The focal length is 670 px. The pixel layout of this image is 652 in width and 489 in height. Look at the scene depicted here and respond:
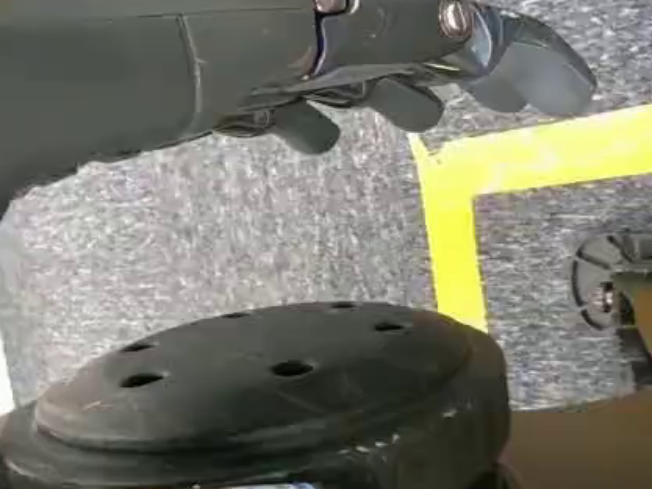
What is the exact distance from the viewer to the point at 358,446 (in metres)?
0.109

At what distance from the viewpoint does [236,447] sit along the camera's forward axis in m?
0.111

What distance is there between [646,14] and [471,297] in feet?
0.980

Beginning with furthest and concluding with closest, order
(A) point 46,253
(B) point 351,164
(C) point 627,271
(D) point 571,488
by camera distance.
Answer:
(A) point 46,253
(B) point 351,164
(C) point 627,271
(D) point 571,488

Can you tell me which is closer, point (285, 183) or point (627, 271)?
point (627, 271)

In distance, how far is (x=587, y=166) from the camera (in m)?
0.559

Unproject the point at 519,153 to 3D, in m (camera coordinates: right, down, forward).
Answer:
(0.178, -0.083, 0.599)

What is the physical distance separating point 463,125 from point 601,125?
0.135 metres

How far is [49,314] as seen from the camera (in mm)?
1228

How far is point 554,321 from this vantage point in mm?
597

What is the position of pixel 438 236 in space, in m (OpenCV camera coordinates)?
(0.115, -0.008, 0.672)

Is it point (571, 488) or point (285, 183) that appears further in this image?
point (285, 183)

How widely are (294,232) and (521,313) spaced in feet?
0.974

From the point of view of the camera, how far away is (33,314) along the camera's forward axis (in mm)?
1264

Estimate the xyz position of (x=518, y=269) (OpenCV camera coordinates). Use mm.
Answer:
(182, 24, 616)

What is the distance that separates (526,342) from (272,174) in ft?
1.178

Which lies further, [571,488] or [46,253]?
[46,253]

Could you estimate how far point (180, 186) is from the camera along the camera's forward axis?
3.030 feet

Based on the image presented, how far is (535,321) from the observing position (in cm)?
61.1

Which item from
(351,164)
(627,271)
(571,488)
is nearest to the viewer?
(571,488)

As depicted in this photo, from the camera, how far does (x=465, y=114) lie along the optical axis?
632 mm

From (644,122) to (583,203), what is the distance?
0.279 feet

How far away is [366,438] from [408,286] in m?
0.601
